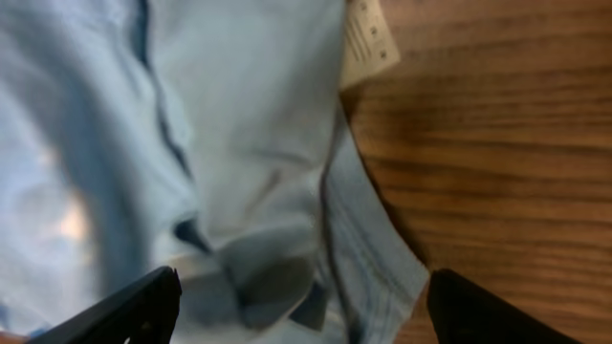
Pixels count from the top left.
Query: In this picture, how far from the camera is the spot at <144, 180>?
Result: 4.9 inches
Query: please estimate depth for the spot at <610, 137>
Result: 4.1 inches
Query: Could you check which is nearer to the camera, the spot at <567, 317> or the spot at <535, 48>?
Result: the spot at <535, 48>
